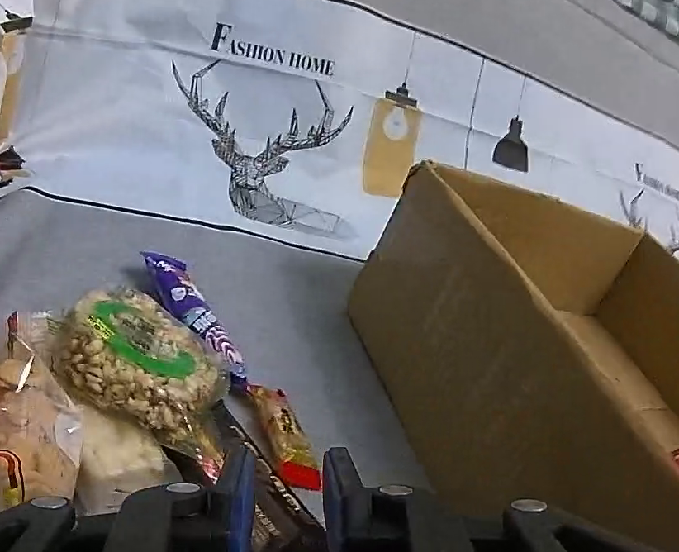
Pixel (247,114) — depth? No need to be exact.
About 61cm

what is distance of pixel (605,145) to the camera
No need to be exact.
About 80cm

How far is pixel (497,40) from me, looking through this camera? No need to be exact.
About 70cm

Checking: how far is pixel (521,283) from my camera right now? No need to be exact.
About 32cm

